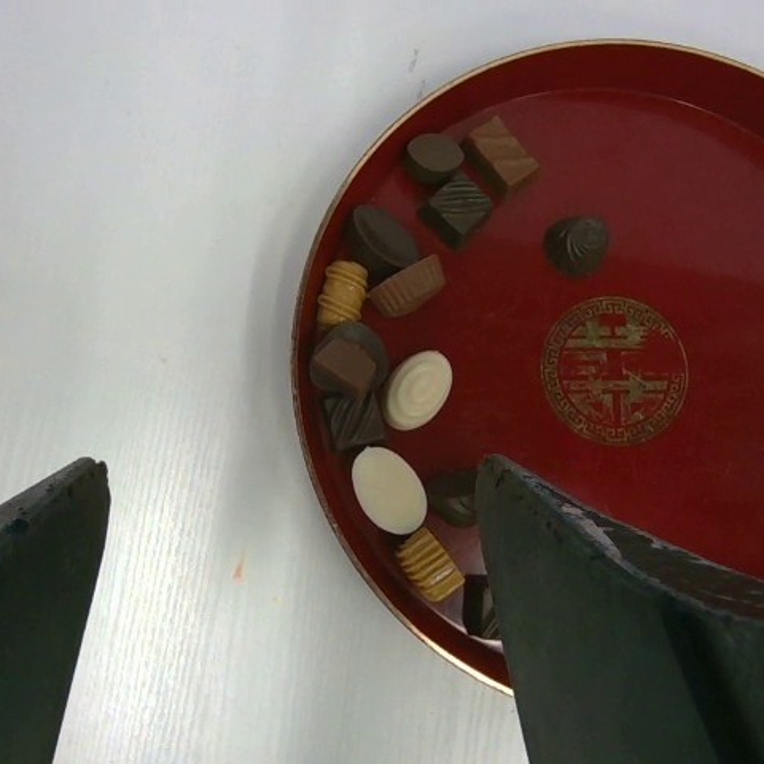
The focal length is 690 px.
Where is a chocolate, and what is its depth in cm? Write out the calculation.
Location: (454, 214)
Edge pixels: (434, 232), (478, 188)
Span in pixels = sqrt((478 - 434)**2 + (232 - 188)**2) = 62 px
Physical span ~ 2.8 cm
Distance = focal length * physical span / span in pixels = 690 * 2.8 / 62 = 31.2 cm
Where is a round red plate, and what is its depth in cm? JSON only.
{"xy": [753, 436], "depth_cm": 31.8}
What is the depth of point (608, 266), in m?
0.326
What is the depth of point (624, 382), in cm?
32.0
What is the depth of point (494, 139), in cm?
31.9
